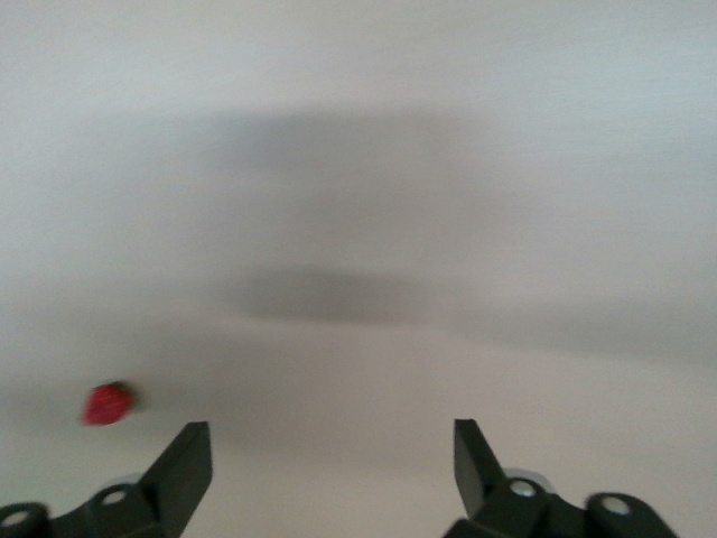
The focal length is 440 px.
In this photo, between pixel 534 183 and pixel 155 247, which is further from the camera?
pixel 155 247

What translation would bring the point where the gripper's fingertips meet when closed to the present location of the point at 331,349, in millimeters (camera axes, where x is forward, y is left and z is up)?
(138, 10, 5)

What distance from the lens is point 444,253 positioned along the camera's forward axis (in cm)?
26.4

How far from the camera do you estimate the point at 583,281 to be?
25.1cm

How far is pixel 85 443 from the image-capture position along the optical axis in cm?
38.8

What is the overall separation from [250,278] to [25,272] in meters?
0.19

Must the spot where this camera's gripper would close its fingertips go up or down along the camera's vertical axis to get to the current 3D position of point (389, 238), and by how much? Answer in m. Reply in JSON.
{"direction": "up", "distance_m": 0.080}

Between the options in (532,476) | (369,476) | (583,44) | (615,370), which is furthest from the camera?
(369,476)

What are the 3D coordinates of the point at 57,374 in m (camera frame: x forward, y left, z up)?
(0.366, 0.259, -0.089)

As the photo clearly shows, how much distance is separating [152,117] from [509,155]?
0.22 m

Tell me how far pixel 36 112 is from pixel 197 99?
0.395 ft

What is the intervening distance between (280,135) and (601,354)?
0.24 m

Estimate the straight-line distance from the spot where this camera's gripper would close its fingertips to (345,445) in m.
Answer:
0.18

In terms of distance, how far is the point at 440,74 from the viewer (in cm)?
23.2

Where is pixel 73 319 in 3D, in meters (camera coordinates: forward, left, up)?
(0.343, 0.230, -0.039)

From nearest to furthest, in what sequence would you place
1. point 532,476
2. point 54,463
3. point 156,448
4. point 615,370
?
point 615,370
point 532,476
point 156,448
point 54,463

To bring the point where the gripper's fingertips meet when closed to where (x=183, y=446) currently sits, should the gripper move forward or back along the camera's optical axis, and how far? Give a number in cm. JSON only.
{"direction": "back", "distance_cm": 3.4}

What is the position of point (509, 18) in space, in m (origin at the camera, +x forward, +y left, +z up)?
(0.217, -0.075, 0.128)

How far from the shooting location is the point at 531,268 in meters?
0.26

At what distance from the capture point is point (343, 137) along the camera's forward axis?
253 millimetres

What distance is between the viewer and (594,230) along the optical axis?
240mm

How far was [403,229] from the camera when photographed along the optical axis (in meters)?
0.26

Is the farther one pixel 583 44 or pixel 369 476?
pixel 369 476

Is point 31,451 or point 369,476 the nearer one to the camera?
point 369,476

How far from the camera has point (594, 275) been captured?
0.815 ft

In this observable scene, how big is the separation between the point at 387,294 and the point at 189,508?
0.571 feet

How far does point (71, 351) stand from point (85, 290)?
6.3 centimetres
